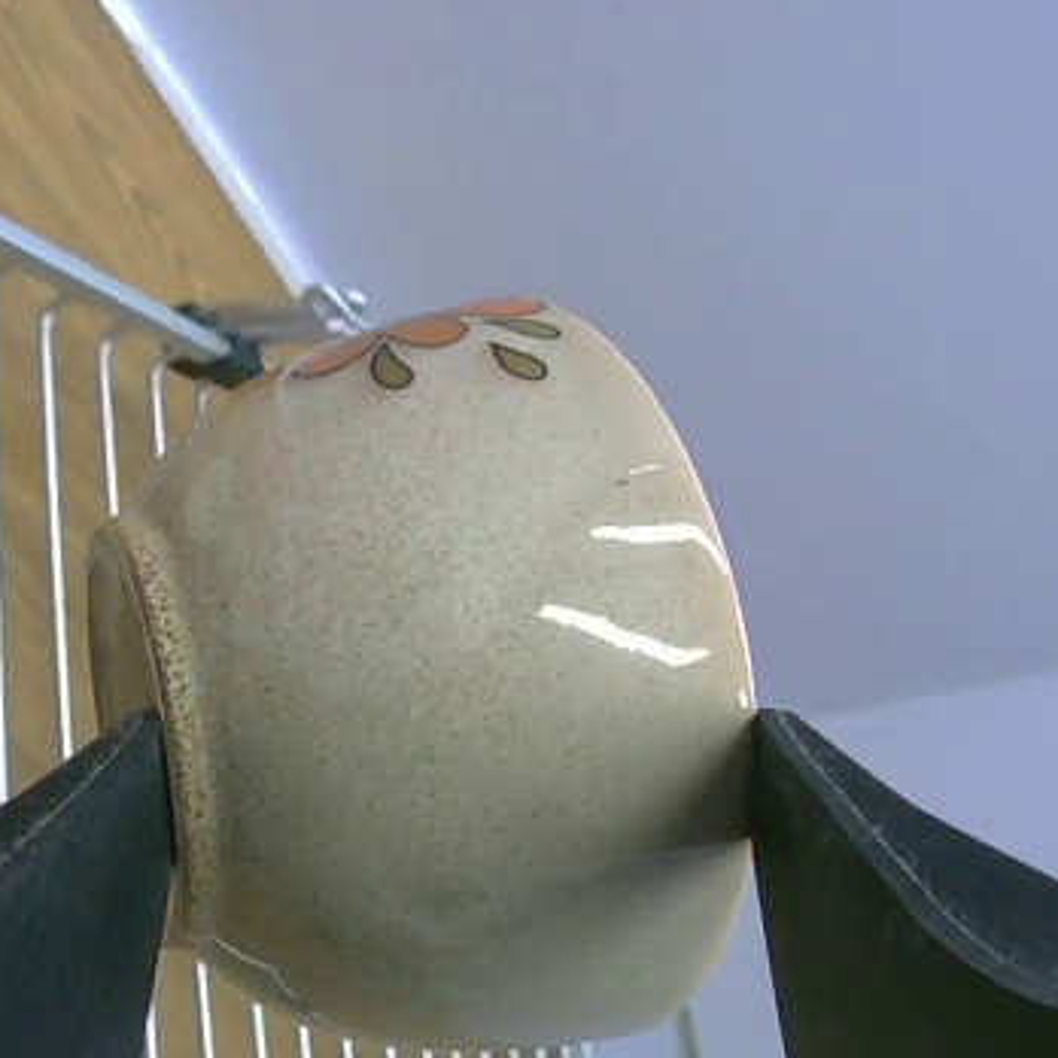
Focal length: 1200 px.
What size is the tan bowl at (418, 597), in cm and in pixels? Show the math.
Physical size ≈ 9.2 cm
Opposite edges: (331, 345), (527, 1044)
Size in the image = √((527 − 331)² + (1044 − 345)²) = 726 px
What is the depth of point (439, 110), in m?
0.549
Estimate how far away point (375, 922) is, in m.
0.133
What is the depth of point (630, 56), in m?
0.522
